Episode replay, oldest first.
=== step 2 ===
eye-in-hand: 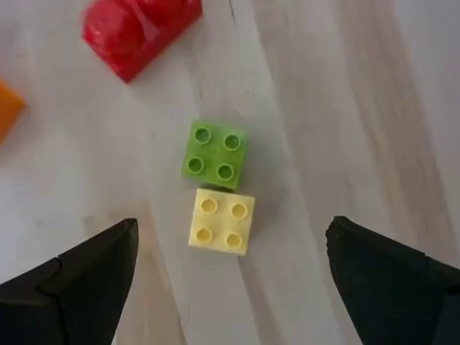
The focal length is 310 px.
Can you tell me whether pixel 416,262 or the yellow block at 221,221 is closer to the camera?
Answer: Pixel 416,262.
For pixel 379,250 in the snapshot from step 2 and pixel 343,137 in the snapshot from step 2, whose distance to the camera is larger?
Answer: Pixel 343,137 in the snapshot from step 2.
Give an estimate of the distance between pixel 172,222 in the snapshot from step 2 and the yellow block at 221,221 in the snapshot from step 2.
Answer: 3.7 centimetres.
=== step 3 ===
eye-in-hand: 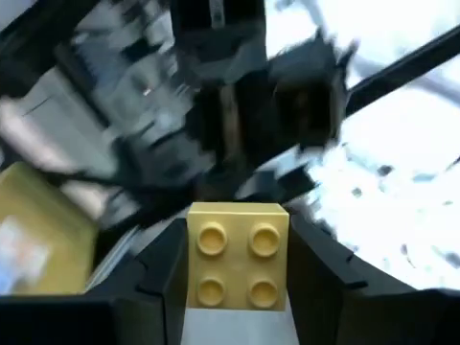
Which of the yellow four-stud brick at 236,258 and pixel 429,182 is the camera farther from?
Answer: Pixel 429,182.
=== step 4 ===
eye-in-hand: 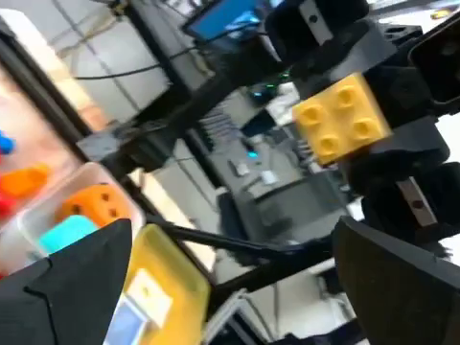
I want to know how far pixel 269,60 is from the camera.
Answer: 52.5 centimetres.
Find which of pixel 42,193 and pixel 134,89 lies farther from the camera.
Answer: Pixel 134,89.
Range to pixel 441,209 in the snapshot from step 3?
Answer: 324.2 centimetres.
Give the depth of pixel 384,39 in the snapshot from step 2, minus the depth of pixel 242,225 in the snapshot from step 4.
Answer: -171.8 centimetres.
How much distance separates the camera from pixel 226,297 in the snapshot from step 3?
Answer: 10.0 centimetres.
